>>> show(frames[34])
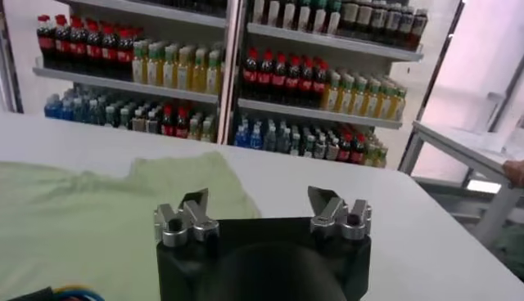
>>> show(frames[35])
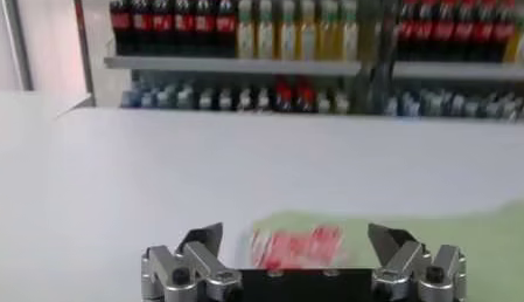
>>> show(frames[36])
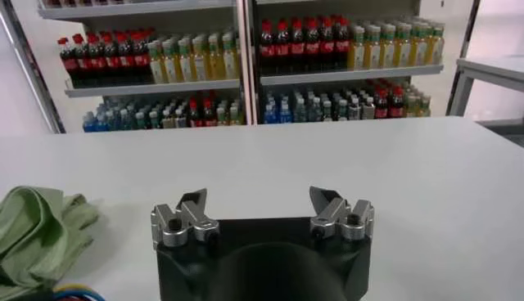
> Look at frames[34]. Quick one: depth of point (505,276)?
Approximately 0.4m.
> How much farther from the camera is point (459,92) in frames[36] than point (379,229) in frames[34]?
0.7m.
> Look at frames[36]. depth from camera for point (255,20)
Approximately 1.2m.
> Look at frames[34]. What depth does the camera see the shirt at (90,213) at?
Approximately 0.3m.
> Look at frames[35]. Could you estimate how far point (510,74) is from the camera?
Approximately 1.3m.
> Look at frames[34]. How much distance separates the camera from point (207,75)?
Approximately 1.3m.
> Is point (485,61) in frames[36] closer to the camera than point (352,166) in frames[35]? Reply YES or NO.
NO.
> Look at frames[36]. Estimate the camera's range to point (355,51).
Approximately 1.2m.
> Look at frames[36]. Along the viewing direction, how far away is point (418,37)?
Approximately 1.2m.
